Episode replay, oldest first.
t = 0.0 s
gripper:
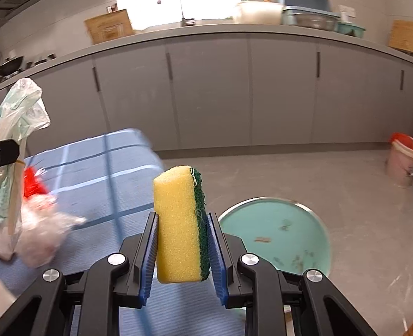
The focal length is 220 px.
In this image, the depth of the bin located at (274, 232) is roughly 0.44 m.
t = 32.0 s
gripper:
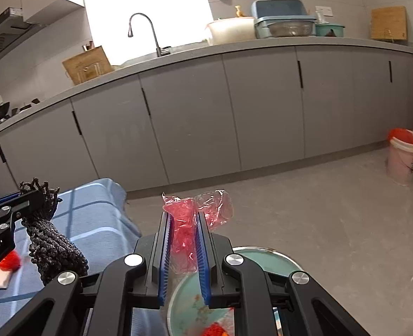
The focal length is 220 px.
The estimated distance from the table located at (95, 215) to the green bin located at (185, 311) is 0.24 m.
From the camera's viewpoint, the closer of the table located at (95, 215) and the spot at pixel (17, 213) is the spot at pixel (17, 213).
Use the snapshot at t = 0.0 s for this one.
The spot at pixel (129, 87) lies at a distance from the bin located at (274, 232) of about 1.04 m.
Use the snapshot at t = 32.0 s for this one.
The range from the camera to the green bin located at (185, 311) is 0.31 m.
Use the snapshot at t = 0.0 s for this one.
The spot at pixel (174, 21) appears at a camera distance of 1.35 m.
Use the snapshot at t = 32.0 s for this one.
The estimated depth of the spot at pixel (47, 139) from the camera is 1.08 m.
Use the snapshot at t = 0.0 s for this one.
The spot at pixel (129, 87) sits 1.08 m from the camera.
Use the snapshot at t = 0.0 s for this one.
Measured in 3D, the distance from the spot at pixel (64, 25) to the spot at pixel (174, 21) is 0.97 m.
